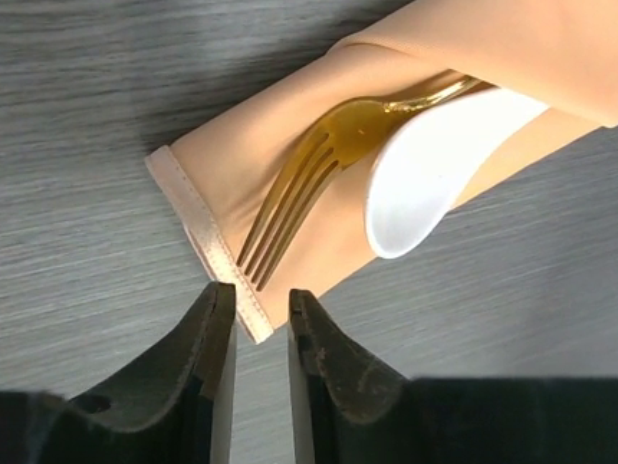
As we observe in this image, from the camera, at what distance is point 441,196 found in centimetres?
19.0

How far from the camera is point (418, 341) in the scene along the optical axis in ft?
0.952

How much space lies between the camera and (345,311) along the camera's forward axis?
0.249 meters

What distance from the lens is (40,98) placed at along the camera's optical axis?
13.9 centimetres

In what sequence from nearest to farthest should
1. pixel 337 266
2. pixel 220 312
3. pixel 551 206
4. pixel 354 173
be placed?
1. pixel 220 312
2. pixel 354 173
3. pixel 337 266
4. pixel 551 206

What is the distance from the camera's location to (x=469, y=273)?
270 millimetres

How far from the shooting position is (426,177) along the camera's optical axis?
183mm

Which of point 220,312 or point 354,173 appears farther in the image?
point 354,173

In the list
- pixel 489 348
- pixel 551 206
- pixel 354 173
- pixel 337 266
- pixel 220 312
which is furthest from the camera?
pixel 489 348

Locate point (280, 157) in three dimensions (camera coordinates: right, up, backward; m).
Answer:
(-0.008, 0.022, -0.164)

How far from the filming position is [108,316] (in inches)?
7.67

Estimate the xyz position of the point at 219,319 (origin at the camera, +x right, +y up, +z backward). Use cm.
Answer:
(-1.8, -1.8, -11.2)

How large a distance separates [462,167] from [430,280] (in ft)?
0.268

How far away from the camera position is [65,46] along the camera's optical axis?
13.4 cm

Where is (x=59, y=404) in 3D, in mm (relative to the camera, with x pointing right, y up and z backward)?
(-15, -11, -34)

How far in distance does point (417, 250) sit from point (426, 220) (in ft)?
0.183

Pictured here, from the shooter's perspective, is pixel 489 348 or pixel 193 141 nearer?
pixel 193 141

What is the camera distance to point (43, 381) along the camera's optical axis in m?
0.201

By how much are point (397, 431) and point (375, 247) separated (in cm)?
13.8

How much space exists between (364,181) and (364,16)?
0.050 m

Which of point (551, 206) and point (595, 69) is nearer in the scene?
point (595, 69)

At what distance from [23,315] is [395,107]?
0.136m

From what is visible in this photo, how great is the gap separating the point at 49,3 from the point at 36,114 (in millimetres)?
29
